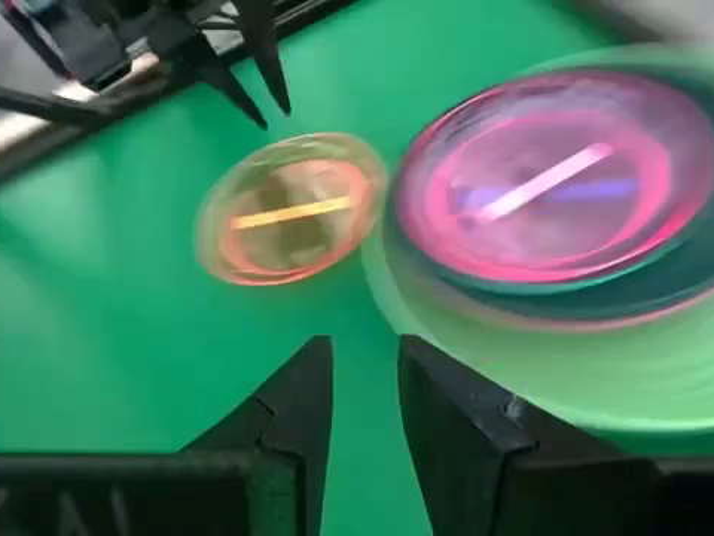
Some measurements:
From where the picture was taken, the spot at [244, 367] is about 12.8 inches away.
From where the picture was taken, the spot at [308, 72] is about 20.3 inches away.
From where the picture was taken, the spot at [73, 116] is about 22.1 inches away.
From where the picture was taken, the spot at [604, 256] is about 9.9 inches away.
